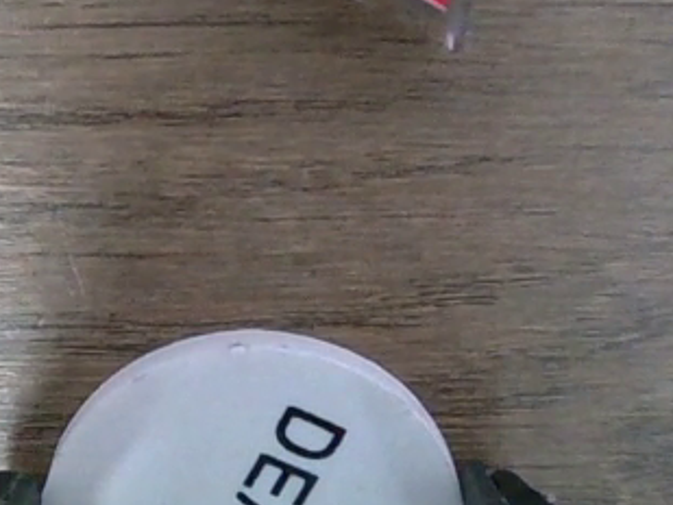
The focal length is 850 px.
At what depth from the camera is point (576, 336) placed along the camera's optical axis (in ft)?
0.311

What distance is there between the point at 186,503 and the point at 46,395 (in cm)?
1.9

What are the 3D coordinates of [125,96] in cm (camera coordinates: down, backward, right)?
(-1.5, -8.1, -2.1)

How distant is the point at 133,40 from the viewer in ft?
0.262

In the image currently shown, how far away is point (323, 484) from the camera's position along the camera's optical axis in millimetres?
92

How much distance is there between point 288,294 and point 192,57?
0.026m

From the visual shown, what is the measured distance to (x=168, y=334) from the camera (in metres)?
0.090

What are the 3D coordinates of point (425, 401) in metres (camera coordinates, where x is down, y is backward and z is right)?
(0.016, -0.095, 0.009)

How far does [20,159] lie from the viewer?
0.082 m

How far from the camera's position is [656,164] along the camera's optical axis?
0.294ft

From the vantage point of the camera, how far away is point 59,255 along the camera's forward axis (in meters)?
0.086

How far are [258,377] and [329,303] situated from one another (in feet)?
0.035

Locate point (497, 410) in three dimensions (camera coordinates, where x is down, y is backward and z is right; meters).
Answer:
(0.017, -0.097, 0.017)

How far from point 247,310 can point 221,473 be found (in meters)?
0.018

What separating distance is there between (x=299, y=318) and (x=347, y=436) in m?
0.013

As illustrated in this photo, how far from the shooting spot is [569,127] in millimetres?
87

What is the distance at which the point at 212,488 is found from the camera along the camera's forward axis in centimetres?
9.1
